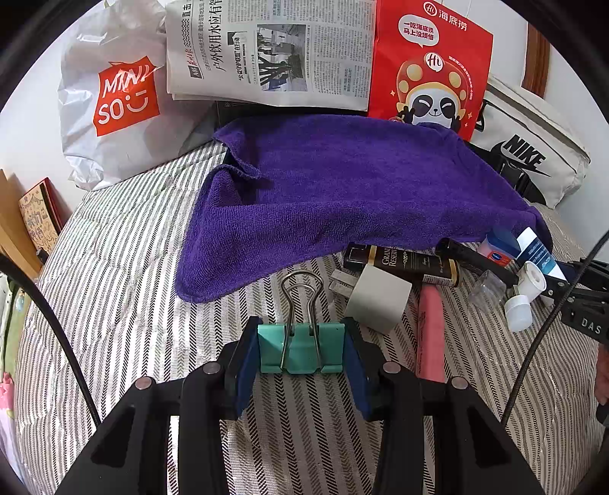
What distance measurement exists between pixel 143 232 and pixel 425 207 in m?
0.23

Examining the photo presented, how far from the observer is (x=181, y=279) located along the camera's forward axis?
13.0 cm

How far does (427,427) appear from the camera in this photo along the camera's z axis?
3.41 inches

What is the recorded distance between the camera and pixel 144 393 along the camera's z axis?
56 mm

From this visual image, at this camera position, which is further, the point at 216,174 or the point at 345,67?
the point at 345,67

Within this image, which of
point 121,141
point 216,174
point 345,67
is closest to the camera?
point 216,174

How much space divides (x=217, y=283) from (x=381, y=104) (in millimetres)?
320

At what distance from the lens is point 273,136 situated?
0.25m

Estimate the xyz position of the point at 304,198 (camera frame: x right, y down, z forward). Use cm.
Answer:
(0.3, -5.5, 19.0)

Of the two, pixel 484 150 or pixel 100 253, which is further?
pixel 484 150

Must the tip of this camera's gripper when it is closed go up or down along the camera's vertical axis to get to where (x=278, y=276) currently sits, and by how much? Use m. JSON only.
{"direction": "up", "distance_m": 0.027}

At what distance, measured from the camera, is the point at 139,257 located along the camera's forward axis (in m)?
0.15

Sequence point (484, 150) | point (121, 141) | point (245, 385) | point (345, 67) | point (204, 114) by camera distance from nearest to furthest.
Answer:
point (245, 385) < point (121, 141) < point (345, 67) < point (204, 114) < point (484, 150)

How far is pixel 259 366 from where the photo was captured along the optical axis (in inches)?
4.26

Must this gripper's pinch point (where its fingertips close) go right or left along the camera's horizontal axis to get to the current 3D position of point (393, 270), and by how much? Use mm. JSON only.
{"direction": "right", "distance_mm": 57}

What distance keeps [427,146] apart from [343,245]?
0.855 ft

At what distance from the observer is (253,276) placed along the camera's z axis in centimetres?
14.2

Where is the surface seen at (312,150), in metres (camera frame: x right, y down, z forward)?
(0.014, -0.134, 0.251)

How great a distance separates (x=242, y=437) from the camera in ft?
0.28

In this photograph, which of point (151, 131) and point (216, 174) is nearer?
point (216, 174)

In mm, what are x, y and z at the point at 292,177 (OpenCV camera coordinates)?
(-7, -83, 212)

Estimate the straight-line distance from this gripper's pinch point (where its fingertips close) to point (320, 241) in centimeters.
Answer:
5.3

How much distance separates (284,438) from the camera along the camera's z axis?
87 mm

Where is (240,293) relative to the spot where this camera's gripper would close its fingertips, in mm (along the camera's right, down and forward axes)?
(-36, -17, 7)

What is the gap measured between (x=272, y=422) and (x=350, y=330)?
5.9 cm

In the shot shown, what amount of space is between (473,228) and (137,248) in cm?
28.0

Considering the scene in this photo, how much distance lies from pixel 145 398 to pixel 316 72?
33.9cm
